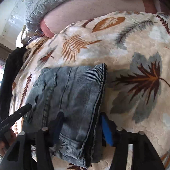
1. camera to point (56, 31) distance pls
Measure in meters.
0.445
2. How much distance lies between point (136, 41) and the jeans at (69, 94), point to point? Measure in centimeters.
21.1
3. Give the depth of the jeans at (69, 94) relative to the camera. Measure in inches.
6.0
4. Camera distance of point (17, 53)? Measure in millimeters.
523
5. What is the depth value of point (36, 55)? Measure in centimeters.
42.9
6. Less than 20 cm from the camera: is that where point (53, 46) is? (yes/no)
No
